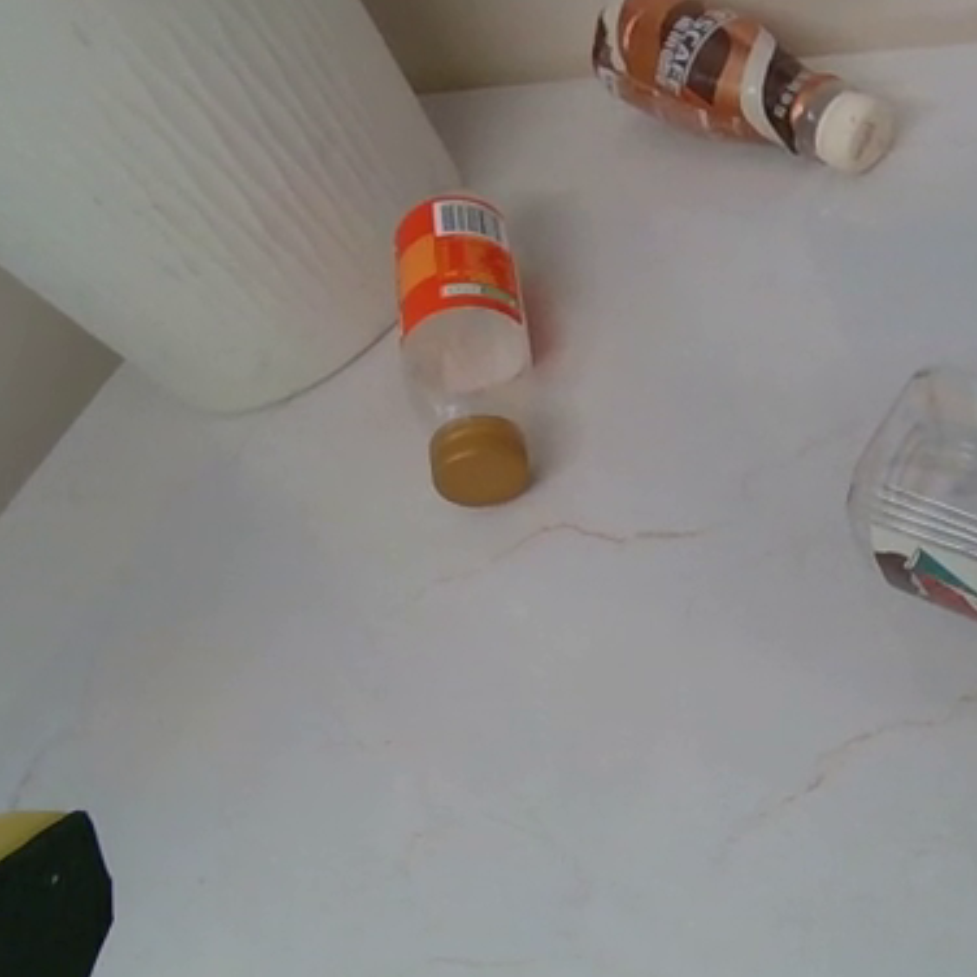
Q1. If the orange-label bottle @ [463, 294] rolls and bumps the brown-label bottle @ [718, 66], does the brown-label bottle @ [718, 66] get pushed right or left as the camera sees it?
A1. right

Q2. If air were blown at the bin @ [152, 113] from the photo's middle outward, which way would the bin @ [152, 113] be pushed, left or right?
A2. left

Q3. If fog creeps into the image from the top edge, which of the orange-label bottle @ [463, 294] or the brown-label bottle @ [718, 66] is swallowed first?
A3. the brown-label bottle

Q4. Which way do you tap the brown-label bottle @ [718, 66], right or left in this view, to close the gap between it and the orange-label bottle @ [463, 294]?
A4. left

